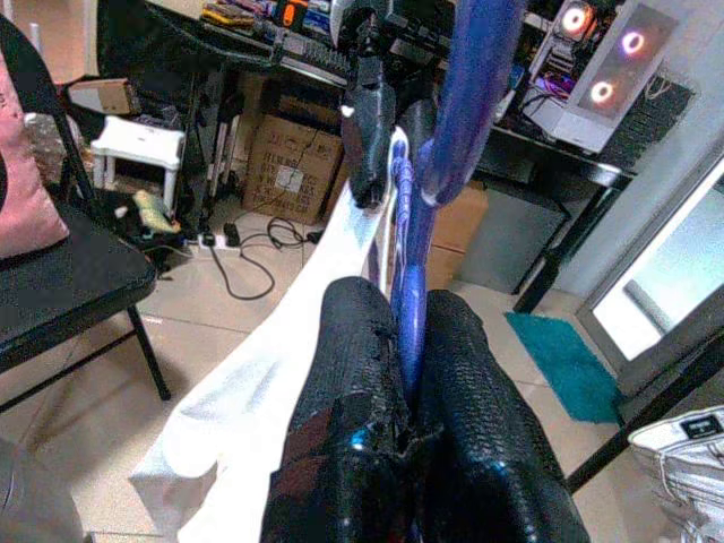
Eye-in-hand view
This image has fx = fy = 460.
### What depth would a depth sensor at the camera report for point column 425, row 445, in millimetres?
60 mm

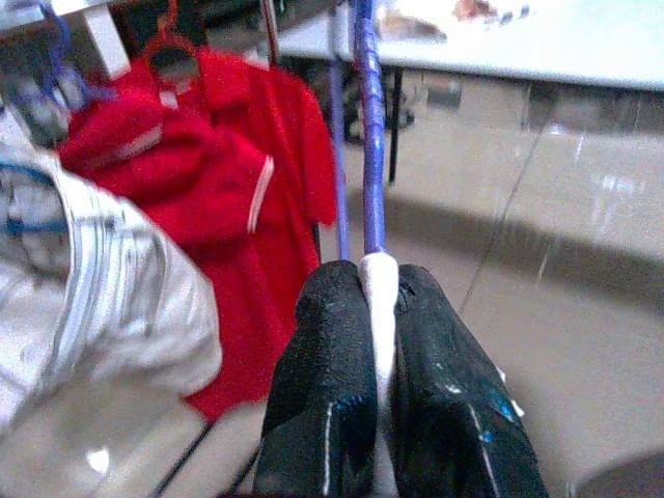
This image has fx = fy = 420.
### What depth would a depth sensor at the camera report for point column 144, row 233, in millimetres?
440 mm

